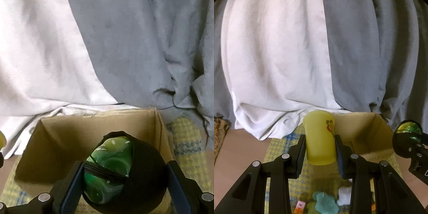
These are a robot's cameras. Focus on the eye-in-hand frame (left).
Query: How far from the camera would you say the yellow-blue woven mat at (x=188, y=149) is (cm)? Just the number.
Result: 37.5
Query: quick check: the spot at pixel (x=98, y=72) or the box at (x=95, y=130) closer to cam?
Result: box at (x=95, y=130)
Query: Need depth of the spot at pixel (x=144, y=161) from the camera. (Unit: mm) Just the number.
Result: 95
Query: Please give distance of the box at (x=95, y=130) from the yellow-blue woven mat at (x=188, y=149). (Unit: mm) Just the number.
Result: 236
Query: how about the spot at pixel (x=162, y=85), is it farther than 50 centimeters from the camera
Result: No
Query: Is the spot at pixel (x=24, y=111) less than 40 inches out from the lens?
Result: Yes
